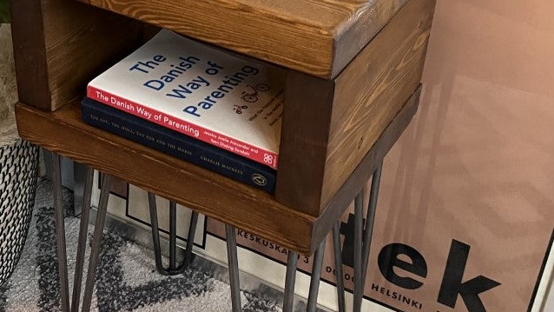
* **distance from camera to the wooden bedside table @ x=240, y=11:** 4 ft
